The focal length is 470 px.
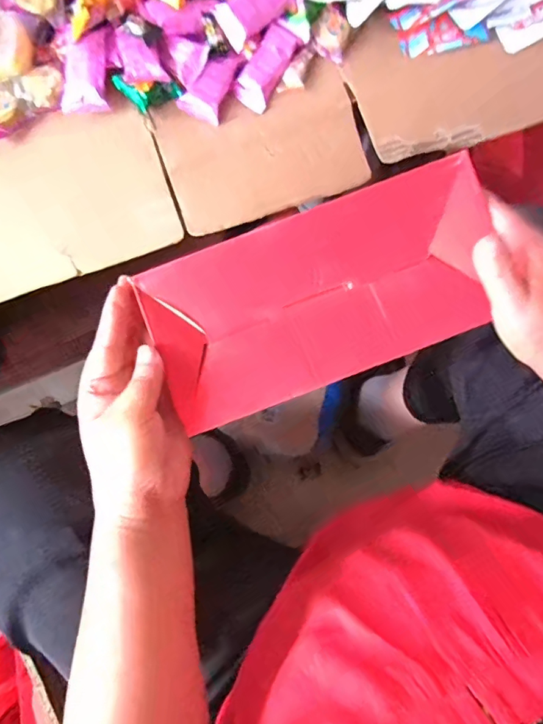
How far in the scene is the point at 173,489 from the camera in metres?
0.33

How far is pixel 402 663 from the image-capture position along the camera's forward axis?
0.850 feet

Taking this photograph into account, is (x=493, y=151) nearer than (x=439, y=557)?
No

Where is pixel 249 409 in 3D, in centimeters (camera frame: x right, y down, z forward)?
(-1.6, 3.5, 34.4)

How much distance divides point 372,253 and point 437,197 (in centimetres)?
6.0

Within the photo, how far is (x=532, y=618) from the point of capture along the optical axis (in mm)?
259

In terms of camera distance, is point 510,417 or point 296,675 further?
point 510,417

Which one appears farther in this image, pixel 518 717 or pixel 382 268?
pixel 382 268

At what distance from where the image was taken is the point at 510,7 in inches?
20.52

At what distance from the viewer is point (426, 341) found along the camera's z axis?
1.140ft

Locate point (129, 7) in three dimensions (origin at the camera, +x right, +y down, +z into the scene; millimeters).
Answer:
(-143, -358, 472)

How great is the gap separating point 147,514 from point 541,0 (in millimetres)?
665

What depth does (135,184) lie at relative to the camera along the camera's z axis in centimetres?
49.8

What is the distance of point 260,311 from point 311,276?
0.05 meters

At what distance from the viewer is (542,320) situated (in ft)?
1.03

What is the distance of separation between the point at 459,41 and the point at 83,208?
461 millimetres

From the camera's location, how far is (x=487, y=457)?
18.57 inches

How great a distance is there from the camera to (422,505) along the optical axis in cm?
44.4

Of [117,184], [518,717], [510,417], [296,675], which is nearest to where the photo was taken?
[518,717]

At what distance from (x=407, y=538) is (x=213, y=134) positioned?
442 mm

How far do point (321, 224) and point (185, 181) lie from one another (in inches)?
8.52

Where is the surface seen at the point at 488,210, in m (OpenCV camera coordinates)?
(0.156, -0.109, 0.336)

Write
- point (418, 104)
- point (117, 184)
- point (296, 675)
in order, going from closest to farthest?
1. point (296, 675)
2. point (117, 184)
3. point (418, 104)
